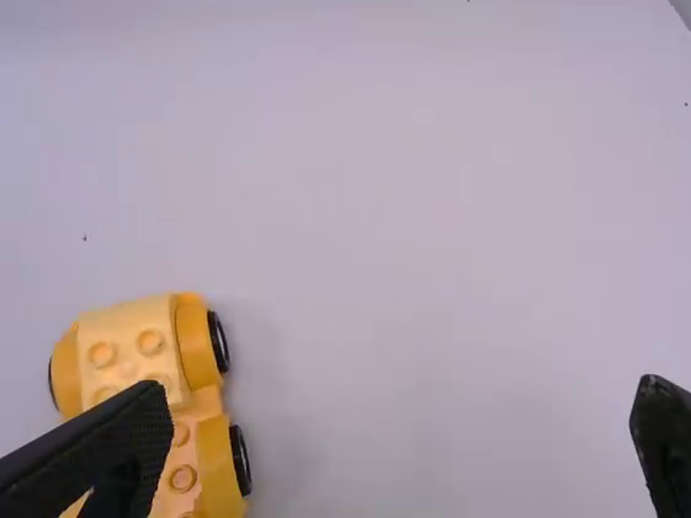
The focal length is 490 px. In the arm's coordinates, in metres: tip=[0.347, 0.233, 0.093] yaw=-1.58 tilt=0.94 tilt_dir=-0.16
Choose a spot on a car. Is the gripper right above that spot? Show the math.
Car: at (133, 347)
Spot straight below the gripper: (341, 443)
Error right in the picture ≈ -0.079 m
Error up in the picture ≈ 0.028 m
Picture right, in the arm's axes = (cos(yaw), sin(yaw)) = (cos(-1.58), sin(-1.58)) = (-0.009, -1.000)
Picture up, in the arm's axes = (-sin(yaw), cos(yaw)) = (1.000, -0.009)
Move = error right * picture right + error up * picture up = -0.079 * (-0.009, -1.000) + 0.028 * (1.000, -0.009) = (0.029, 0.079) m
Goal = tip + move = (0.347, 0.233) + (0.029, 0.079) = (0.376, 0.312) m
Distance to move = sqrt(0.029^2 + 0.079^2) = 0.084 m
Lined up (within 0.02 m)? 0.084 >= 0.02, so no
